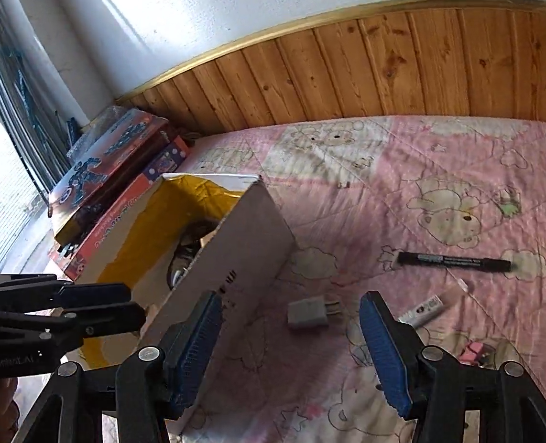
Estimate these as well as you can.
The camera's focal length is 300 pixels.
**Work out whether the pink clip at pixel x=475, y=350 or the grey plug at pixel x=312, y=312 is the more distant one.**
The grey plug is deeper.

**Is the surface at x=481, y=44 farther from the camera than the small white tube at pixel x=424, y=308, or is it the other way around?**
It would be the surface at x=481, y=44.

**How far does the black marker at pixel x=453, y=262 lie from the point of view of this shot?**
It's about 0.271 metres away.

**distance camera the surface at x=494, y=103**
Somewhere near 0.394 metres.

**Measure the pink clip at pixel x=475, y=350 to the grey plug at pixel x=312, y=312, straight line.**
Roughly 0.172 metres.

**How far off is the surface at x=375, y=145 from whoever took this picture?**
About 0.482 metres from the camera.

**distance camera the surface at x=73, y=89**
It's about 0.788 metres away.

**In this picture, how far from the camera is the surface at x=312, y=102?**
Around 0.608 metres.

